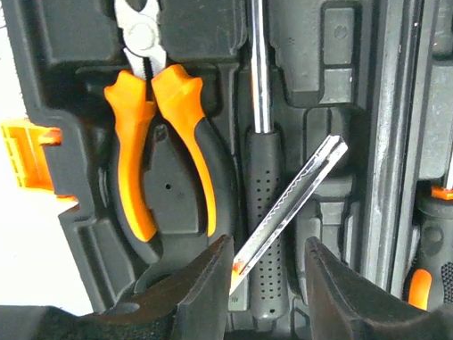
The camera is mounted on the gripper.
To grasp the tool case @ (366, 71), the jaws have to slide right.
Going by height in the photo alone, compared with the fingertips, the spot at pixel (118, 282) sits lower.
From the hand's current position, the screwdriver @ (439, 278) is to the right.
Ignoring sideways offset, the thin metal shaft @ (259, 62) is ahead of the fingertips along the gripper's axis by 0.05 m.
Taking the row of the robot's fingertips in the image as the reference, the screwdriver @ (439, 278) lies below it.
